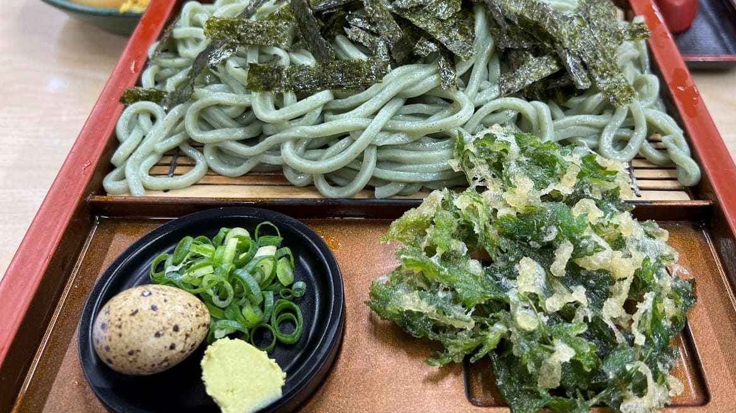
Question: Please tell me whether point (727, 55) or point (132, 162) is farther from the camera. Tell me briefly.
Answer: Point (727, 55) is further.

Question: Can you measure point (429, 110) to the black oval dish at (181, 383)? Tell me briefly.
Answer: The distance is about 13.2cm.

Question: From this vantage point, how far off is the black oval dish? Tell me briefly.
Answer: 21.9cm from the camera.

Question: What is the depth value of point (429, 110)? Tell me briefly.
Answer: The depth is 28.3cm.

Question: Say the depth of point (306, 243). Tell me briefly.
Answer: 24.6cm from the camera.

Question: Measure how far point (132, 162) and point (727, 55) are from each other. Tell me briefly.
Answer: About 26.4cm, straight-line.

